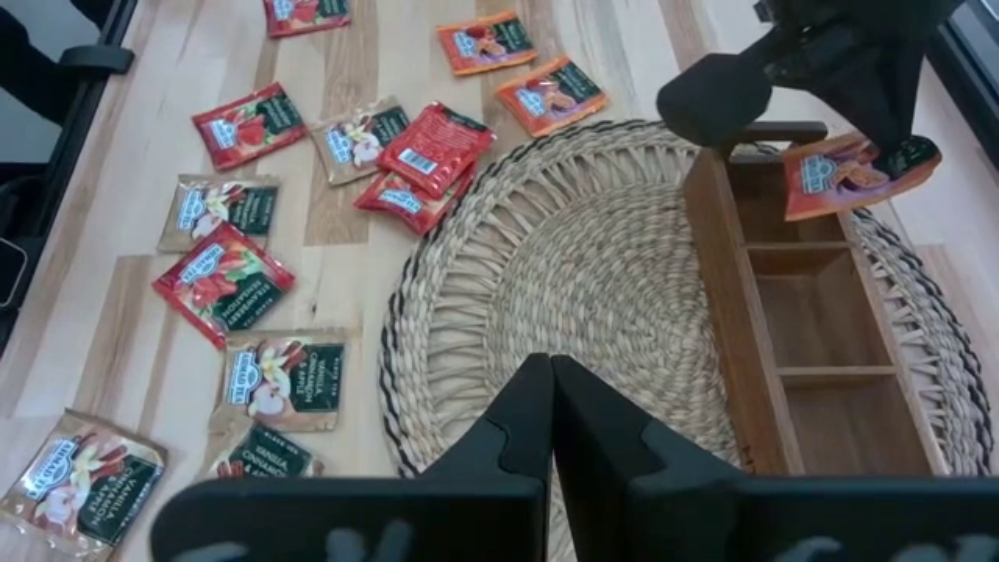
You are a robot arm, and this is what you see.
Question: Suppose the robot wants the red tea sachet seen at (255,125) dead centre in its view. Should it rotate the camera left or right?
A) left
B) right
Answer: A

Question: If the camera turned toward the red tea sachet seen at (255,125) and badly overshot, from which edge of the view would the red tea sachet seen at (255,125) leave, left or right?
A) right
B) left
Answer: A

